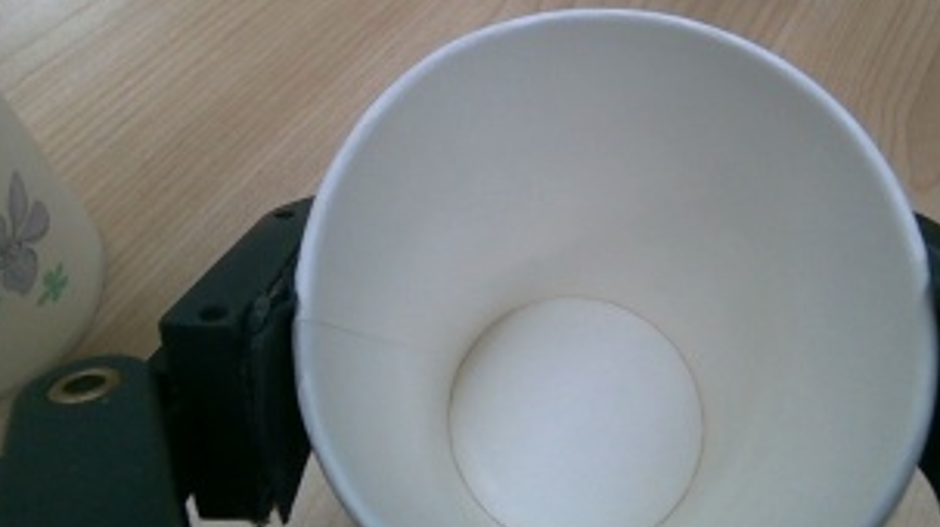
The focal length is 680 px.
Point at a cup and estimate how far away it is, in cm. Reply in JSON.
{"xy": [615, 345], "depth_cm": 12.8}
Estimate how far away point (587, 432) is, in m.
0.12
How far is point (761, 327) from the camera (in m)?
0.10
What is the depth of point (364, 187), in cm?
8.3
